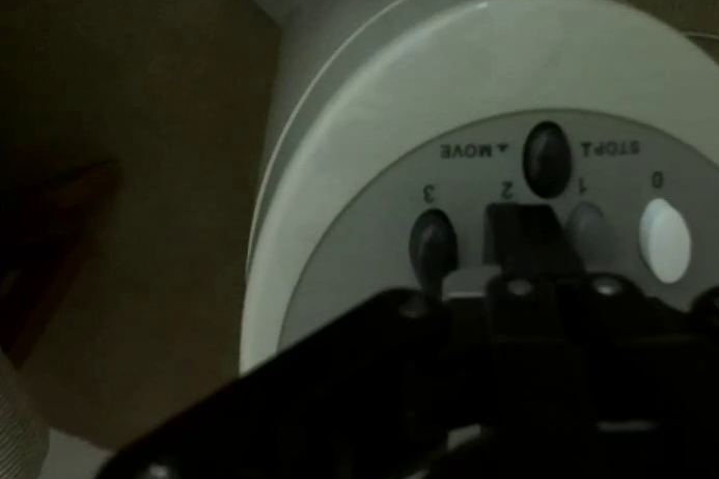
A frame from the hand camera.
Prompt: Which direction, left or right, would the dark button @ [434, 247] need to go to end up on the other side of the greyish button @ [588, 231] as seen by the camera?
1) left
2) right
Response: 2

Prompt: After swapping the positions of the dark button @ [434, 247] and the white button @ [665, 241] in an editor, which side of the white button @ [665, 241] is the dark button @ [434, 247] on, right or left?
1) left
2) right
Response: 2

